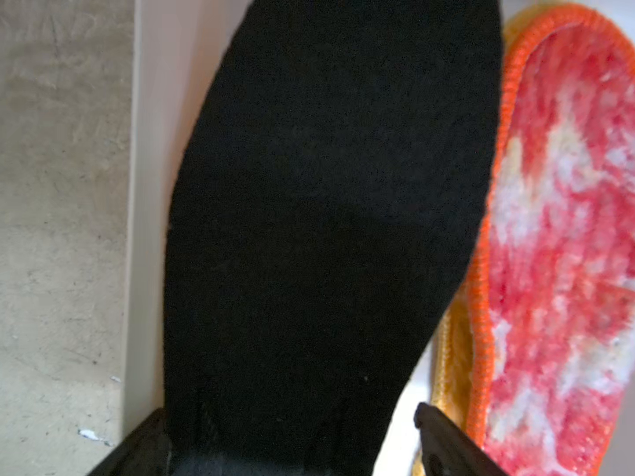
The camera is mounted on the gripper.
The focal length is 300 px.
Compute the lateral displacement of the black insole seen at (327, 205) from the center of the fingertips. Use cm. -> Around 0.7 cm to the right.
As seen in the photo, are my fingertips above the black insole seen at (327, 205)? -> No.
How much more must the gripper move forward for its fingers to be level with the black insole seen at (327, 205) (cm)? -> 1.4 cm forward.
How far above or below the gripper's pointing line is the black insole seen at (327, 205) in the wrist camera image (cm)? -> Around 6.4 cm up, I think.
